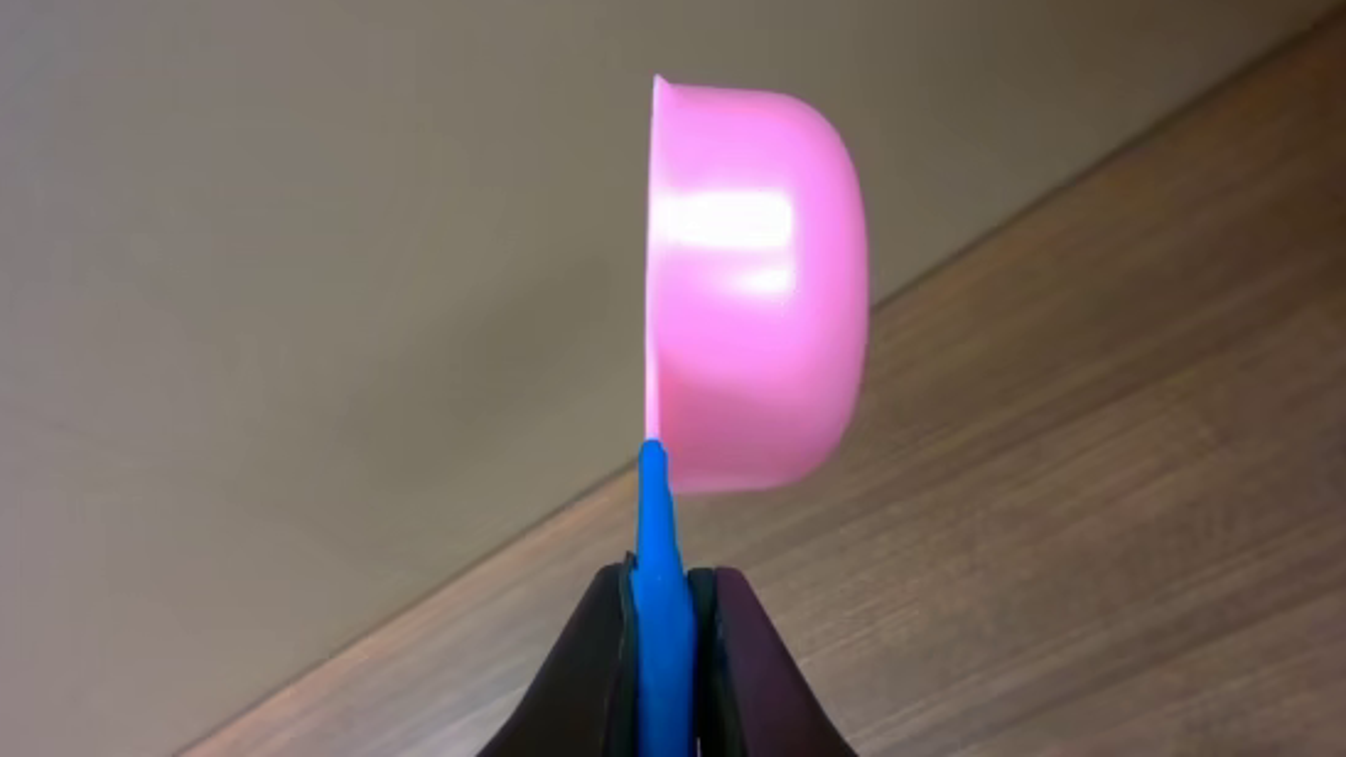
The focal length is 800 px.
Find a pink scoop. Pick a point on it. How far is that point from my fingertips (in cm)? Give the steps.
Where the fingertips would meet: pixel (673, 605), depth ≈ 9.5 cm
Pink scoop: pixel (757, 266), depth ≈ 11.0 cm
Forward = object depth - fingertip depth = 11.0 - 9.5 = 1.5 cm
Right of the fingertips ≈ 1.2 cm
Down from the fingertips ≈ -4.1 cm
Straight-line distance = sqrt(forward^2 + right^2 + down^2) = sqrt(1.5^2 + 1.2^2 + (-4.1)^2) = 4.5 cm
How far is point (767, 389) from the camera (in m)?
0.113
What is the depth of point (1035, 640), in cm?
38.9
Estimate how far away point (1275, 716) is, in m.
0.333
